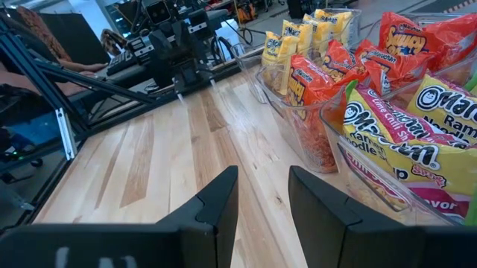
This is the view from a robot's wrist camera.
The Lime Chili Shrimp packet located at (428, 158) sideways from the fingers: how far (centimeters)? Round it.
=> I'd say 10 cm to the right.
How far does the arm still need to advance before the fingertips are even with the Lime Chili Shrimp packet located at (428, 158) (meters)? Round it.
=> The Lime Chili Shrimp packet located at (428, 158): 0.03 m.
